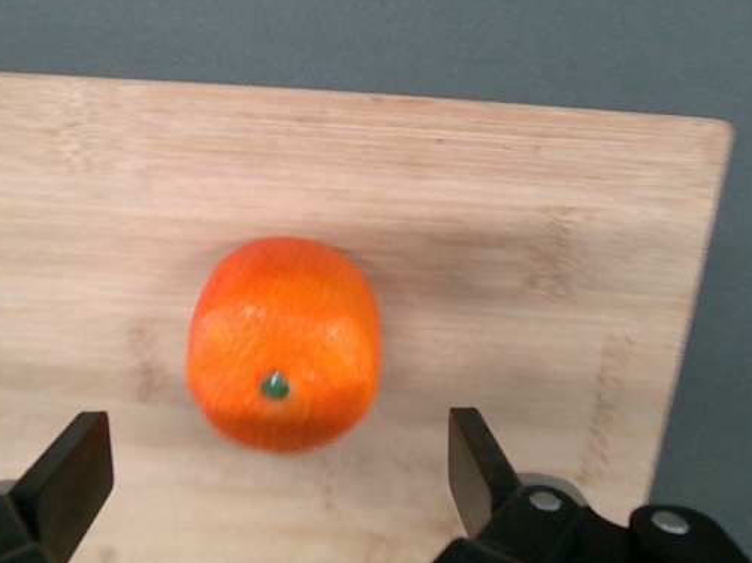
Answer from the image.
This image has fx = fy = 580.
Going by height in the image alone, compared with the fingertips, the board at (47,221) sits higher.
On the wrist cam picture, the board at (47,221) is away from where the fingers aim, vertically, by 2.4 inches up.
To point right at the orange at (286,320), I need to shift 0.0 inches right and 1.3 inches up.
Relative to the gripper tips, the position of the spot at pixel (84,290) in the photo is higher.
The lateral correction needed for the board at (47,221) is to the left.
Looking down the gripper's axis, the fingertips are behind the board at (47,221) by 2.4 inches.
